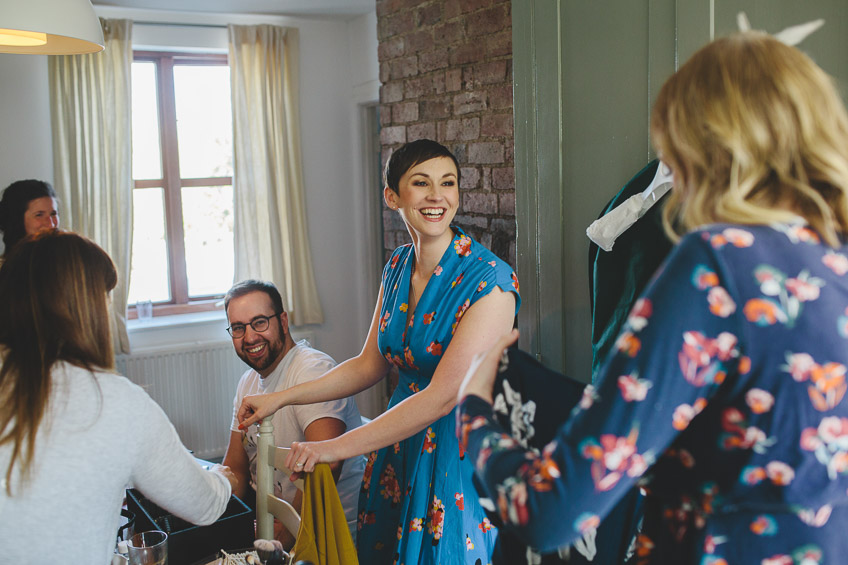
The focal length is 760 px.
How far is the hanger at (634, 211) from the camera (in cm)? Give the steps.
Opposite edges: (669, 169), (594, 244)
Physical size ≈ 21.1 cm
Size in pixels = √((669 − 594)² + (244 − 169)²) = 106 px
Depth = focal length × physical size / size in pixels = 760 × 21.1 / 106 = 151.3 cm
